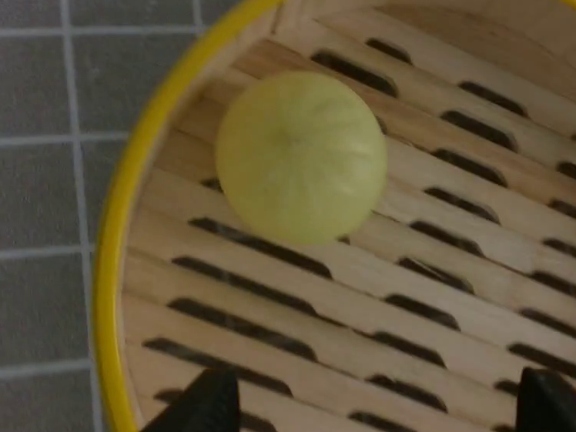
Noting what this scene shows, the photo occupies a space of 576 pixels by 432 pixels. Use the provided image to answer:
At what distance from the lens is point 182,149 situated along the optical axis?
0.235 metres

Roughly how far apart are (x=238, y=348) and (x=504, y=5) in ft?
0.490

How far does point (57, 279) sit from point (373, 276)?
0.371 feet

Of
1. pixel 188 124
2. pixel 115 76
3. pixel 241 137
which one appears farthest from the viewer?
pixel 115 76

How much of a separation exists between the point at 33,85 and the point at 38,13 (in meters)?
0.028

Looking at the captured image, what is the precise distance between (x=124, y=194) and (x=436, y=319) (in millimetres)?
116

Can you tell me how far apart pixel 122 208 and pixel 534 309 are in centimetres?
14.8

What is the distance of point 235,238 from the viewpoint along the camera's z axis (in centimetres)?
24.2

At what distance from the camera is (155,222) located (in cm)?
23.0

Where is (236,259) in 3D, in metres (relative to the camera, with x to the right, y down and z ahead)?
(-0.017, 0.015, 0.233)

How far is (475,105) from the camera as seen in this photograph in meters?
0.254

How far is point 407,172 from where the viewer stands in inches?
9.77

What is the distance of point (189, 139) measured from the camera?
23.6 cm

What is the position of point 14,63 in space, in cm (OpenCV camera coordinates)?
(-10.0, -5.6, 26.9)

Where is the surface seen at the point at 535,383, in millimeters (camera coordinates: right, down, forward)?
(39, 26, 106)

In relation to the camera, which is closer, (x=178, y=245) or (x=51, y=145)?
(x=178, y=245)

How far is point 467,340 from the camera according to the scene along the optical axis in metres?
0.241

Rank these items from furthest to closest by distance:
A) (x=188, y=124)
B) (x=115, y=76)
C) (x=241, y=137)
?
1. (x=115, y=76)
2. (x=188, y=124)
3. (x=241, y=137)

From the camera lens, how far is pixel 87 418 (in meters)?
0.252

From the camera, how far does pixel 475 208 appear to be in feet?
0.832

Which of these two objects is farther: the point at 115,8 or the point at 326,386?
the point at 115,8

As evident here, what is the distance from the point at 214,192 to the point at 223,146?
2.8cm

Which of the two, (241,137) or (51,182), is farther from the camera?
(51,182)
